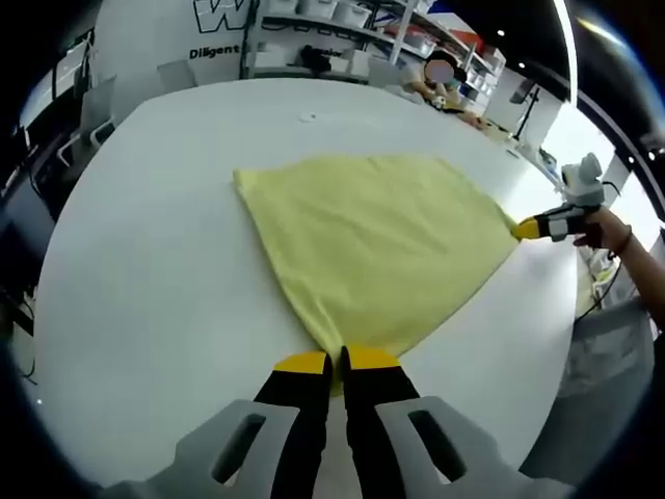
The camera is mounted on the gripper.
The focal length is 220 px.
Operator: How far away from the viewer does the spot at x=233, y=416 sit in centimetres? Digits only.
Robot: 4.7
